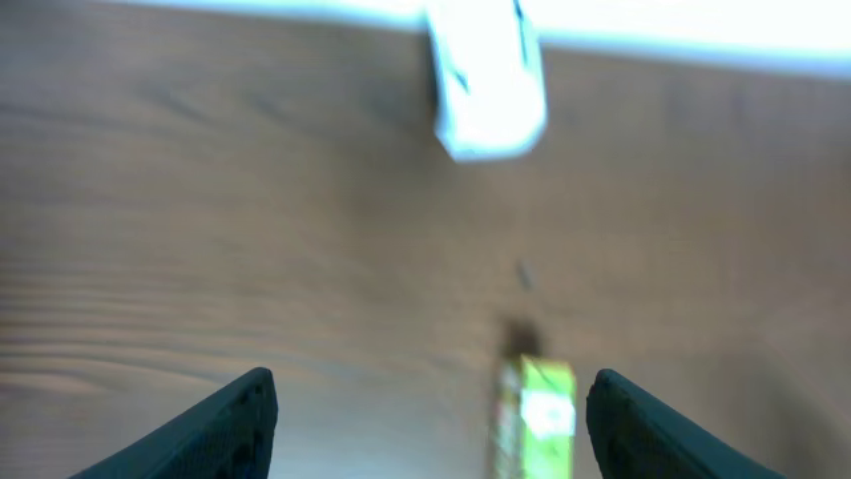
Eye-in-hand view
Q: Are my fingertips within 300 mm of the green box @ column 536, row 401?
A: Yes
